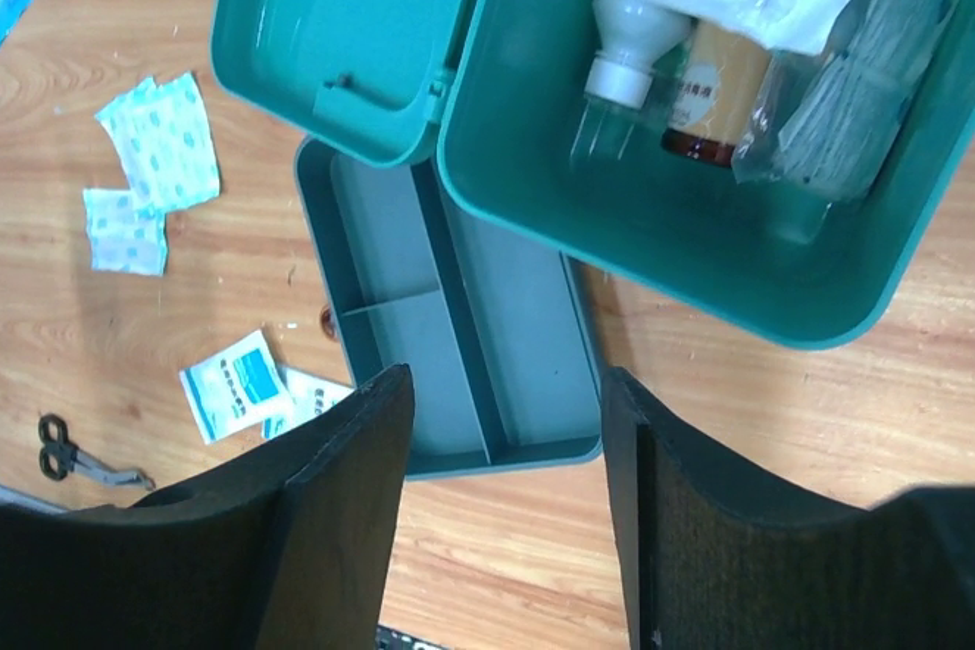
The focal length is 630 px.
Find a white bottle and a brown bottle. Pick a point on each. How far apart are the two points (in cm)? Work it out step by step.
White bottle: at (643, 28), depth ≈ 27.1 cm
Brown bottle: at (730, 61), depth ≈ 25.5 cm
Difference in the image plane ≈ 3.8 cm
Depth difference = 27.1 - 25.5 = 1.6 cm
Distance = √(difference in the image plane² + depth difference²) = √(3.8² + 1.6²) = 4.1 cm
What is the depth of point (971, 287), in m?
0.28
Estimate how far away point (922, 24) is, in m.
0.25
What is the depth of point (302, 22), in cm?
30.2
